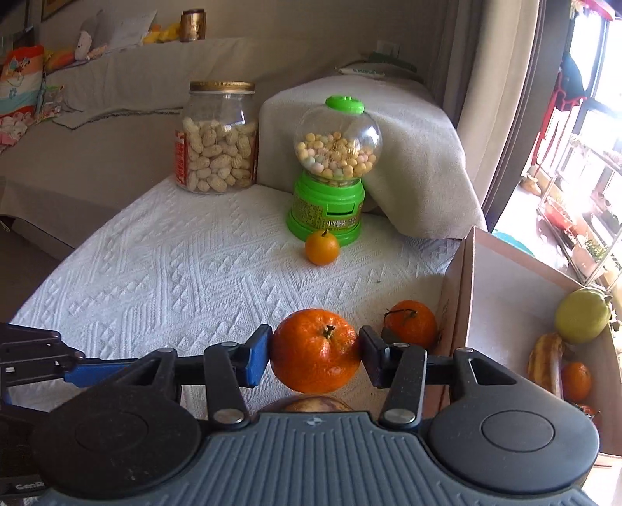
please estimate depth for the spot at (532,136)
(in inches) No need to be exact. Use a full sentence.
Along the camera's viewing axis, the spot at (532,136) is 26 inches out.
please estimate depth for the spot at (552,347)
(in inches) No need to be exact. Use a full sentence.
Along the camera's viewing axis, the spot at (552,347) is 8 inches out.
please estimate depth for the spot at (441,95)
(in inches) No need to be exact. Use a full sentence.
Along the camera's viewing axis, the spot at (441,95) is 19 inches out.
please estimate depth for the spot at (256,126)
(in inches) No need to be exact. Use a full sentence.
Along the camera's viewing axis, the spot at (256,126) is 13 inches out.
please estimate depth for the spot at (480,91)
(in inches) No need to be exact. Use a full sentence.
Along the camera's viewing axis, the spot at (480,91) is 14 inches out.
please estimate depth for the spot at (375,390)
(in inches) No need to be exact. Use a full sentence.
Along the camera's viewing axis, the spot at (375,390) is 8 inches out.
